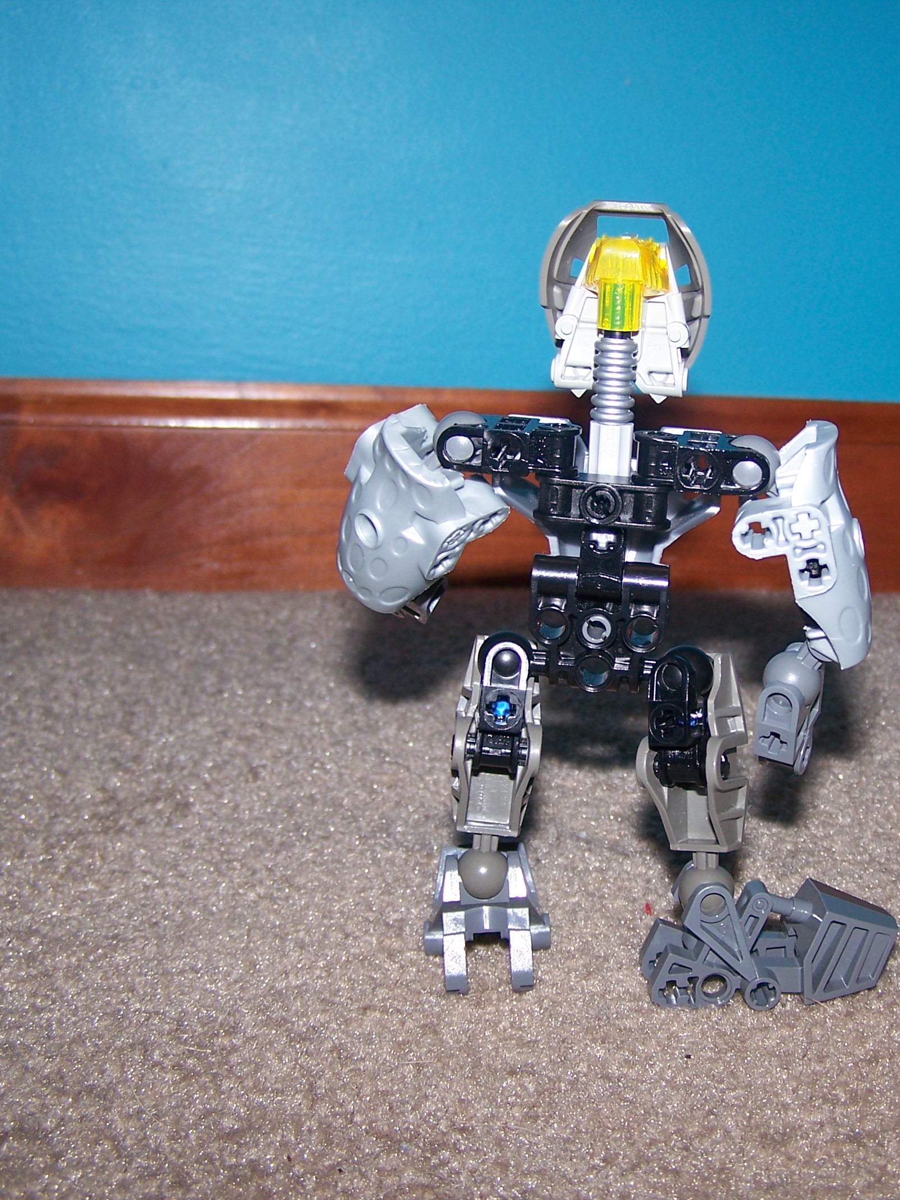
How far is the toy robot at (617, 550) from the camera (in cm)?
31.9
